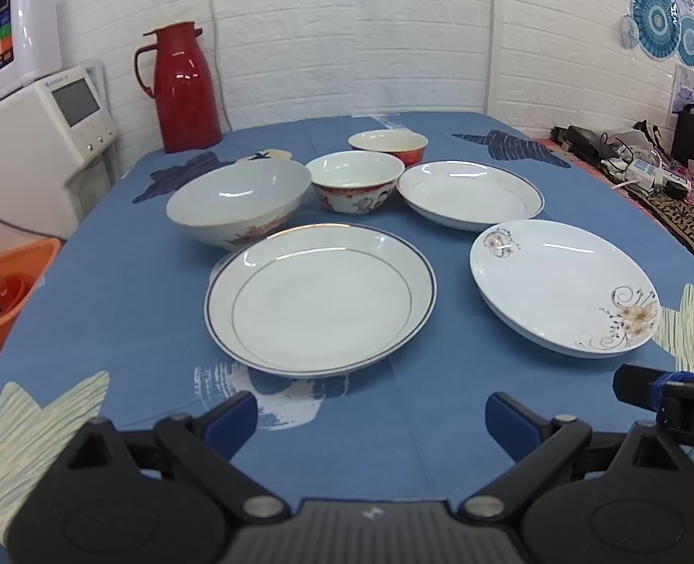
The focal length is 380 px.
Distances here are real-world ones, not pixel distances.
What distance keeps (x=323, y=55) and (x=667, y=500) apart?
36.40 inches

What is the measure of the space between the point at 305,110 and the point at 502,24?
1.837ft

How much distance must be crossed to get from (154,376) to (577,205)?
52.9 centimetres

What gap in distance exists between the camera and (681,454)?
0.06 m

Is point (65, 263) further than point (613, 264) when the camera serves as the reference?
Yes

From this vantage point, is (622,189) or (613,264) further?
(622,189)

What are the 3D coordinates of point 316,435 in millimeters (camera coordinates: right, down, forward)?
(-19, 93, 217)

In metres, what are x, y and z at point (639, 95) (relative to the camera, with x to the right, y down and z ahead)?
(0.975, -0.666, 0.883)

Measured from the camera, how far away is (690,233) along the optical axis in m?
0.55

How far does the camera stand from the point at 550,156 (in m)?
0.60

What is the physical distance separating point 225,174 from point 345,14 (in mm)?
575

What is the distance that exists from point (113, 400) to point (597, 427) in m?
0.35

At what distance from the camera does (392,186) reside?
0.40 meters

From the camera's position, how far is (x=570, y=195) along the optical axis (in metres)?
0.47

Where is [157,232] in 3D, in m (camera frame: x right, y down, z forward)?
(-0.244, -0.065, 0.441)

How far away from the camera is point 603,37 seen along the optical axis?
2.502 ft

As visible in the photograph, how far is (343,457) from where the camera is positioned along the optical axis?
0.20 meters

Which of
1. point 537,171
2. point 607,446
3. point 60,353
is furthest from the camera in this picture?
point 537,171

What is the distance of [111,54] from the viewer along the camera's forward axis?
0.64 meters

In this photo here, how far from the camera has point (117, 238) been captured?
17.41 inches

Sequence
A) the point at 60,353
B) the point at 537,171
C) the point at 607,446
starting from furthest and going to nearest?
1. the point at 537,171
2. the point at 60,353
3. the point at 607,446

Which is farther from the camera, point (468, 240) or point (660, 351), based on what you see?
point (468, 240)

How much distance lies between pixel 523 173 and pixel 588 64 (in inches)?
28.20
